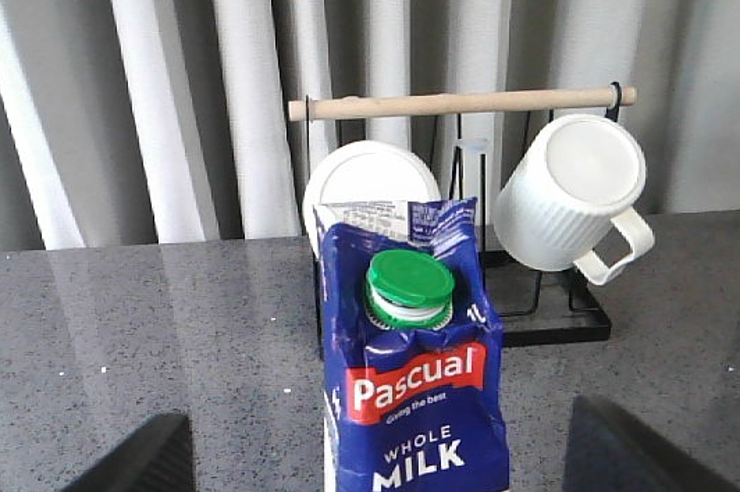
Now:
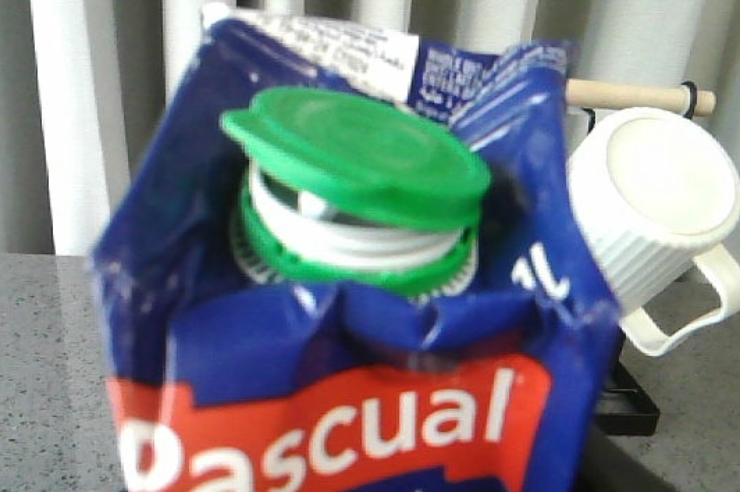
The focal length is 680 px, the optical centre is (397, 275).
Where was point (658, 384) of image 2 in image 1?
[618, 301]
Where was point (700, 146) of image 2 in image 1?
[612, 138]
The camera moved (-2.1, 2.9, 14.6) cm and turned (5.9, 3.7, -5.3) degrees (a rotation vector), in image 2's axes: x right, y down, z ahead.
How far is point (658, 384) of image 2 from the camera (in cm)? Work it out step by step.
Match in image 1: (618, 301)
Lens distortion: small
Without the rotation = (618, 301) rotated by (-5.9, -3.7, 5.3) degrees = (566, 389)
Parallax in x = 566 - 658 = -92 px
Pixels from centre = 566 - 397 = 169 px
Depth = (focal length * move right - pixels from centre * move ahead) / parallax = (680 * (-2.1) - 169 * 14.6) / (-92) = (-1428 - 2467.4) / (-92) = -3895.4 / (-92) = 42.3 cm
